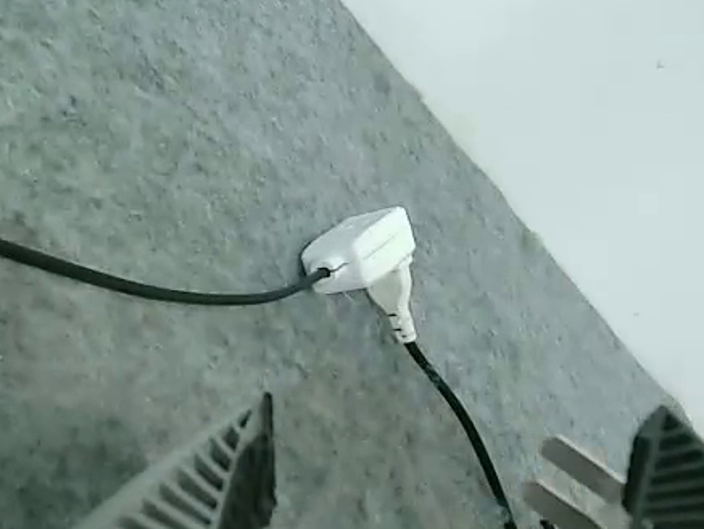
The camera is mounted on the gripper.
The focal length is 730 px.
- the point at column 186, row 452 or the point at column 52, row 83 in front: The point at column 186, row 452.
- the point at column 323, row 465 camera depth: 24.9 centimetres.
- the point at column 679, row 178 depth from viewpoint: 50.2 centimetres.
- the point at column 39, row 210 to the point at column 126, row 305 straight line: 3.5 centimetres.
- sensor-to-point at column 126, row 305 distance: 20.7 centimetres.
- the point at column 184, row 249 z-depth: 23.6 centimetres.
